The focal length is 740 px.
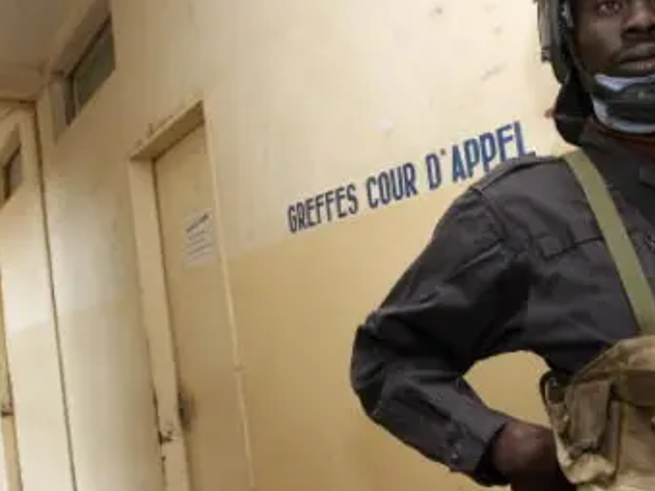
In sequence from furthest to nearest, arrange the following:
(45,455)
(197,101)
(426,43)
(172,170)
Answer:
(45,455)
(172,170)
(197,101)
(426,43)

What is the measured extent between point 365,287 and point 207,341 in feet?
3.93

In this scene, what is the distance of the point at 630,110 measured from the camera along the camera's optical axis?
36.9 inches

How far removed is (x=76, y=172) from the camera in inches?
142

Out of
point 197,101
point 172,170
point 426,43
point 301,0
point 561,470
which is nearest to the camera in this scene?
point 561,470

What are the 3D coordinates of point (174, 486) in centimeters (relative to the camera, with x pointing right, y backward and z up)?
(-61, -294, -97)

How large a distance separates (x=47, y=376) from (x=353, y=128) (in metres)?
3.43

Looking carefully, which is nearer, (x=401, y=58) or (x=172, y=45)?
(x=401, y=58)

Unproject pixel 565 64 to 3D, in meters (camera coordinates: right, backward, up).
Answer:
(0.33, -1.03, 0.25)

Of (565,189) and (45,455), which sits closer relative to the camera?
(565,189)

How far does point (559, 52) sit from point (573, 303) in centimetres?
37

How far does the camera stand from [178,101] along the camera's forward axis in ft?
8.24

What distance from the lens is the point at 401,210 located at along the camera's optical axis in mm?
1591

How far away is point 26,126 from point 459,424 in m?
3.92

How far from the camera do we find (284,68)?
1957mm

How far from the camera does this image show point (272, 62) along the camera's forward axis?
2.00m

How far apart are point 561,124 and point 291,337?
114 cm

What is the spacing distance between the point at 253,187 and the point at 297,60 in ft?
1.36

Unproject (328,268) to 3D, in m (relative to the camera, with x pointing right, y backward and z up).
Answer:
(0.00, -1.83, -0.06)

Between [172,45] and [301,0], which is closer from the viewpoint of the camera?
[301,0]

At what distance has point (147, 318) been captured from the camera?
2959 millimetres

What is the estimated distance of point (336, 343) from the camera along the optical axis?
1.83 metres

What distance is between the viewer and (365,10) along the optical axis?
167 cm
